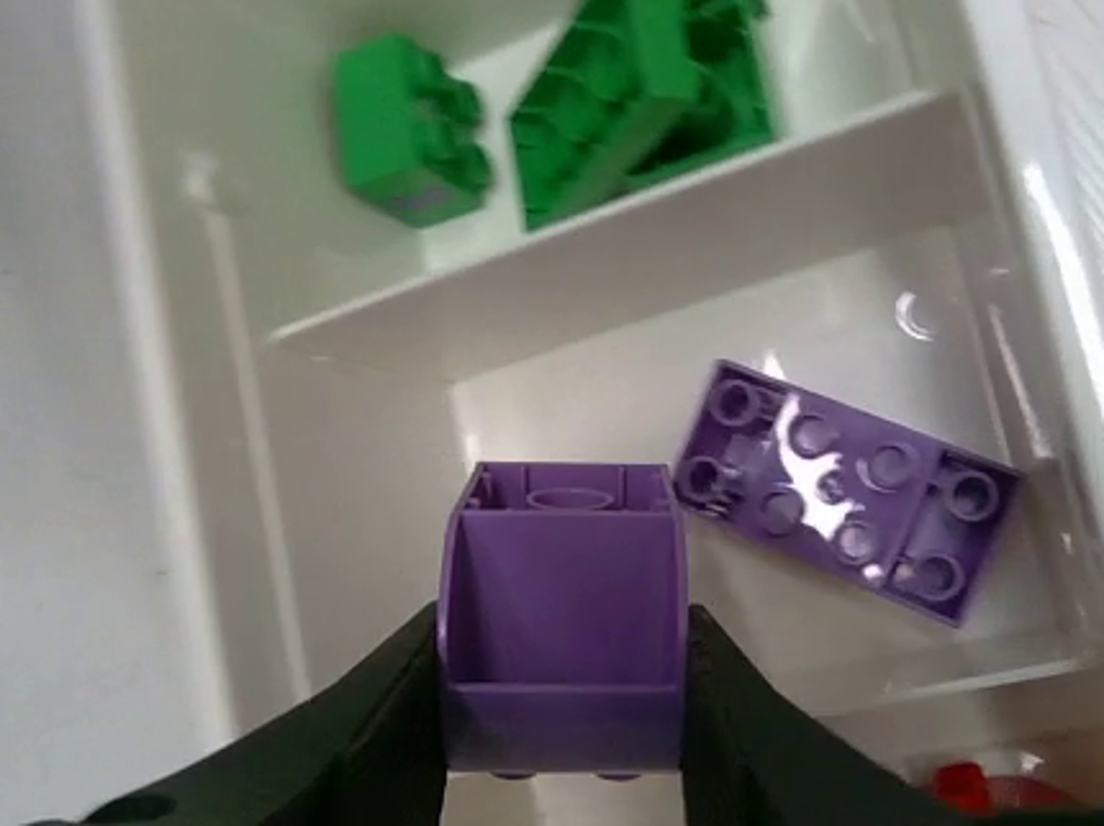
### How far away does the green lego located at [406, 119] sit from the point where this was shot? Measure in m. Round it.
0.22

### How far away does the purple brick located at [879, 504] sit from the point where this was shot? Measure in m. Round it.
0.19

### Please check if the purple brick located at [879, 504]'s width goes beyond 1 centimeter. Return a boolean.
True

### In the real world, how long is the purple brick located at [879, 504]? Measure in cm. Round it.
6

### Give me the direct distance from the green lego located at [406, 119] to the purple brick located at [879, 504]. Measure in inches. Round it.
5

